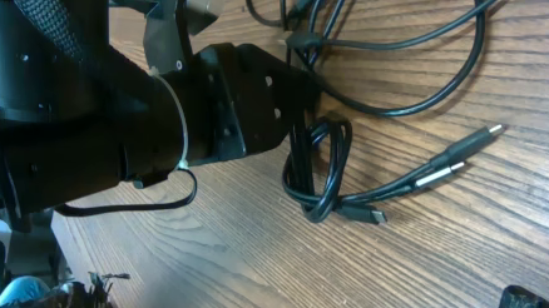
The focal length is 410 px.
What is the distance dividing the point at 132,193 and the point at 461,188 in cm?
47.6

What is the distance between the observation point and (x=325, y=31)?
0.309 metres

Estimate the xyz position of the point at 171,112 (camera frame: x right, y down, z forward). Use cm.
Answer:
(-5.4, -2.2, 22.1)

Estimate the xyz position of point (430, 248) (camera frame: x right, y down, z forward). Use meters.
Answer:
(0.091, 0.055, 0.230)

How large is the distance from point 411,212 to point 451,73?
8.6 cm

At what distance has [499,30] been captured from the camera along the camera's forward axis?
21.1cm

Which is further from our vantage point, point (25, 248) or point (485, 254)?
point (25, 248)

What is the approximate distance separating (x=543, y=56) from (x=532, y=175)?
6.0 centimetres

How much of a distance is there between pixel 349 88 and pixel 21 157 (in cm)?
20.2

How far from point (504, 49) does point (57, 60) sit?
0.211m

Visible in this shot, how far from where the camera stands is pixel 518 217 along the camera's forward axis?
0.195 meters

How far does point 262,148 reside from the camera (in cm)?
23.6

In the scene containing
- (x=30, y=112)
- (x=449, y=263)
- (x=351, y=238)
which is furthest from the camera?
(x=351, y=238)

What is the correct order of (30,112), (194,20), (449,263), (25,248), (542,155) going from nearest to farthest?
1. (30,112)
2. (542,155)
3. (449,263)
4. (194,20)
5. (25,248)

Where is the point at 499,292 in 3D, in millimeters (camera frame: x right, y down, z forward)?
(115, 71, 198)

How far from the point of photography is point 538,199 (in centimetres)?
18.9

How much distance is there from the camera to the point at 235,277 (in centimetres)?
37.4

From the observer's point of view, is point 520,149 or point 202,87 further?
point 202,87

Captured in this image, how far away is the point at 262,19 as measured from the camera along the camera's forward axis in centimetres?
38.0

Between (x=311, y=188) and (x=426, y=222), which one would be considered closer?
(x=426, y=222)

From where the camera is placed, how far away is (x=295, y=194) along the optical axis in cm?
28.2

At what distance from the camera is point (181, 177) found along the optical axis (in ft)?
1.555

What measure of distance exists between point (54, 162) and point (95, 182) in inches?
0.87
